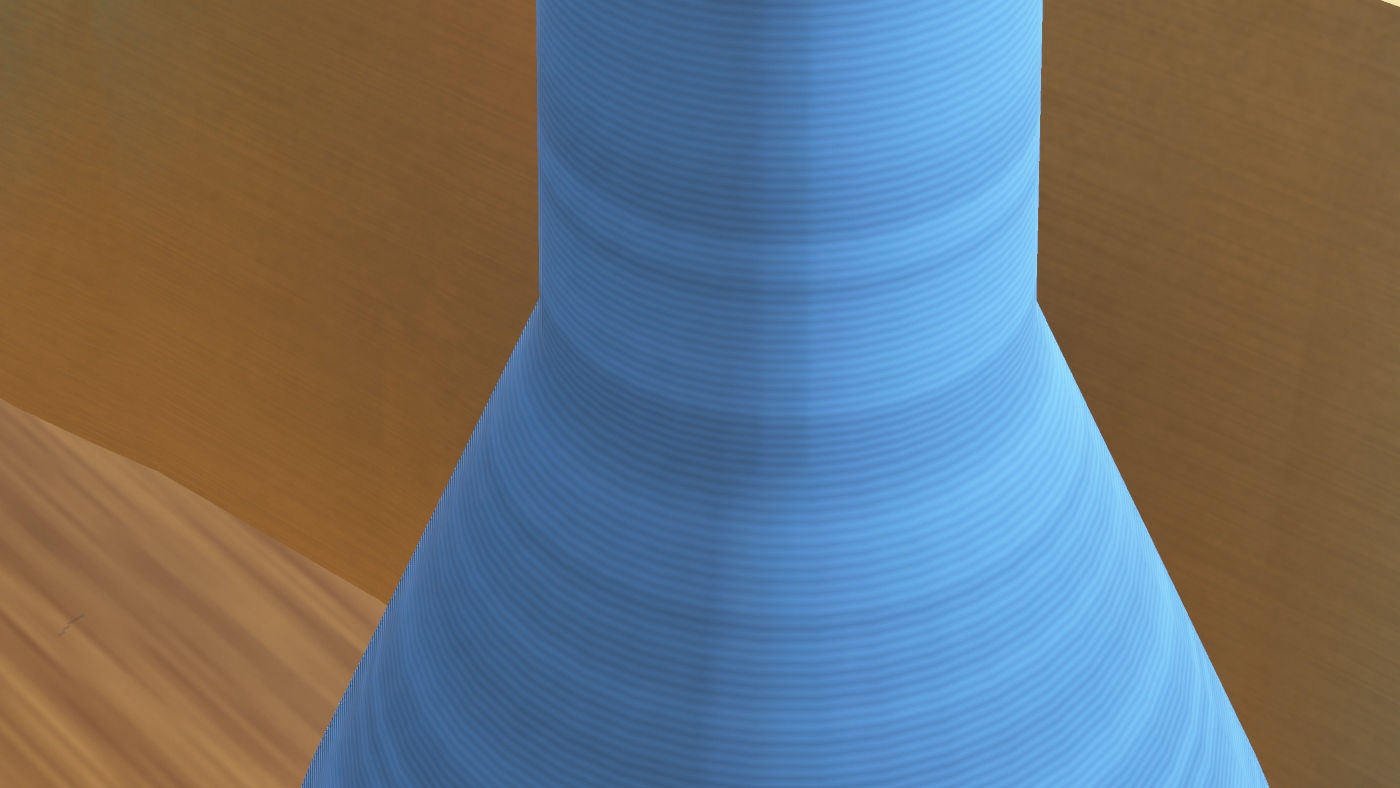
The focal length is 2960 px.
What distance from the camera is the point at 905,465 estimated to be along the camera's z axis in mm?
180

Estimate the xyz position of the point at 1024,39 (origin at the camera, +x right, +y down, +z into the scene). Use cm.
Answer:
(1.9, -2.0, 17.0)

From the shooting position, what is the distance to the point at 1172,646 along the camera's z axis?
203 mm

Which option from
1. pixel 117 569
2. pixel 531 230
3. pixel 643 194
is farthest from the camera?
pixel 117 569

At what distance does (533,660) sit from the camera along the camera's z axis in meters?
0.189

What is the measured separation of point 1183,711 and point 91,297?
29.3 cm

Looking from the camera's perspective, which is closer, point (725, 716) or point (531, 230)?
point (725, 716)

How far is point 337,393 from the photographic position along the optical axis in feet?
1.423

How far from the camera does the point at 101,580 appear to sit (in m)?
0.524

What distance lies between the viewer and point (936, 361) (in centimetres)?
17.7

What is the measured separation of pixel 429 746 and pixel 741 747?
25 millimetres

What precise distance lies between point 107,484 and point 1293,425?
28.5 centimetres

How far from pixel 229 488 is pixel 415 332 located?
0.067 metres

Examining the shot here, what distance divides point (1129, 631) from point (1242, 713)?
15.4cm

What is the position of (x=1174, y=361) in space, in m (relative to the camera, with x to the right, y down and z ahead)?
(0.052, -0.004, 0.326)

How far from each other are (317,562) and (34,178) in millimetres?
74

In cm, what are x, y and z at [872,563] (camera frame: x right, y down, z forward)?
(1.1, 1.0, 18.1)

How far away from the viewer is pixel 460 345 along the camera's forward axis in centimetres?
40.7

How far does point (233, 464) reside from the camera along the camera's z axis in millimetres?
462

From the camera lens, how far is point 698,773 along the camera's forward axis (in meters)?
0.185

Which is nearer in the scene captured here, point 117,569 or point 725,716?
point 725,716

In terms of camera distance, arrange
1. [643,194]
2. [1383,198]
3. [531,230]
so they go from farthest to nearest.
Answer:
[531,230]
[1383,198]
[643,194]
